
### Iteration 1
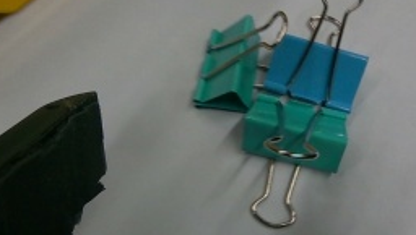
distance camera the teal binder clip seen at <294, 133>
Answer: 138 mm from the camera.
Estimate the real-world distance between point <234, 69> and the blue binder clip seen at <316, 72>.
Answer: I'd say 37 mm.

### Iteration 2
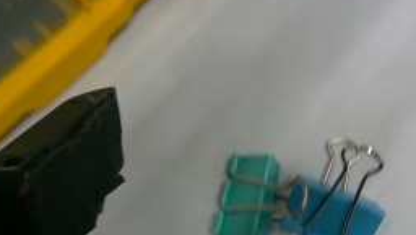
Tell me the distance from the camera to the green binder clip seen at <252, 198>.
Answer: It's roughly 168 mm from the lens.
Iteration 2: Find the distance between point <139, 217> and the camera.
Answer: Approximately 189 mm.
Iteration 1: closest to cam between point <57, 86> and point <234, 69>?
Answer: Point <234, 69> is closest.

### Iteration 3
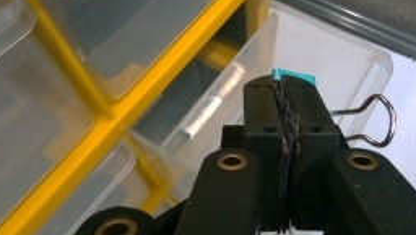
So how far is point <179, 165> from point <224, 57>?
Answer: roughly 132 mm
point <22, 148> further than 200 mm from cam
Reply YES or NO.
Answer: NO
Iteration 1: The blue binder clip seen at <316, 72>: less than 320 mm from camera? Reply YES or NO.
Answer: YES
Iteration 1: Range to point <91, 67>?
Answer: I'd say 188 mm.

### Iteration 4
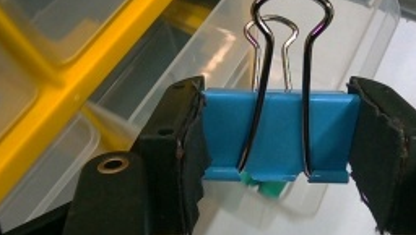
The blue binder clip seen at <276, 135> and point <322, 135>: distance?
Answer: Looks like 12 mm.
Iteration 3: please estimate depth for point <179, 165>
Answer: Looks like 191 mm.
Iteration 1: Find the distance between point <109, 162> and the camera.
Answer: Somewhere near 166 mm.
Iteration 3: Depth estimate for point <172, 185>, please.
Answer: It's 243 mm away.
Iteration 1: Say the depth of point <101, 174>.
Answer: I'd say 91 mm.
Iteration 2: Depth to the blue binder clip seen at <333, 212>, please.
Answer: I'd estimate 161 mm.
